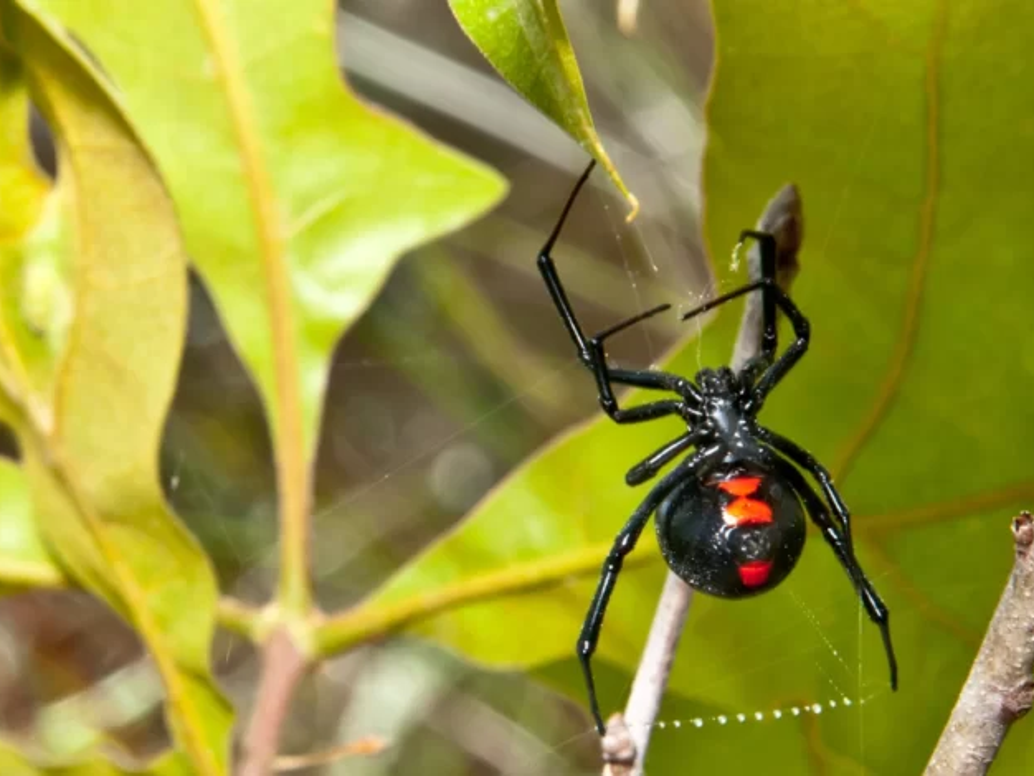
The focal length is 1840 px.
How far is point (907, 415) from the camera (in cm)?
10.9
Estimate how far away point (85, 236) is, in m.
0.10
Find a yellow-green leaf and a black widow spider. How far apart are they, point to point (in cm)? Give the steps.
Yellow-green leaf: pixel (121, 393), depth ≈ 11.0 cm
Black widow spider: pixel (725, 464), depth ≈ 12.2 cm
Gap in the image plane ≈ 3.8 cm
Depth gap = 12.2 − 11.0 = 1.2 cm
Total distance = √(gap in the image plane² + depth gap²) = √(3.8² + 1.2²) = 4.0 cm
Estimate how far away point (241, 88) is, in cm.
11.0
